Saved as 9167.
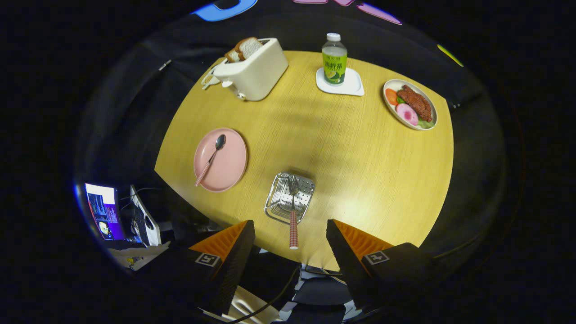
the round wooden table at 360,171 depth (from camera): 31.7 cm
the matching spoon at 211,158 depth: 40.0 cm
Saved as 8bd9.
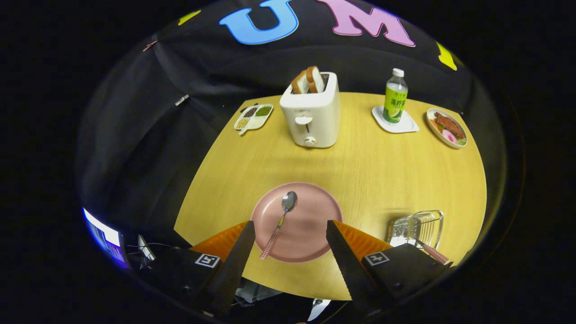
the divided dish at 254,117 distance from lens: 55.8 cm
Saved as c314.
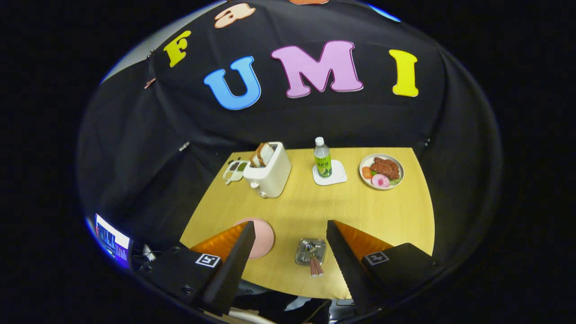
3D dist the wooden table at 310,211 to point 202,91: 94.4 cm
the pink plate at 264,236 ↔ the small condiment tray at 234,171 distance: 49.5 cm
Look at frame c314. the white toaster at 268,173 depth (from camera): 53.0 cm
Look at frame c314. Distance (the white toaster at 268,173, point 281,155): 12.7 cm
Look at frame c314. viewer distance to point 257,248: 46.0 cm
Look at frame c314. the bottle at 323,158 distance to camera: 52.3 cm
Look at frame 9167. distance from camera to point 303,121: 36.5 cm
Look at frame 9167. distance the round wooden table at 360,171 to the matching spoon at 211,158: 41.2 cm
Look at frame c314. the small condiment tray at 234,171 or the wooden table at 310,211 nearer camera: the wooden table
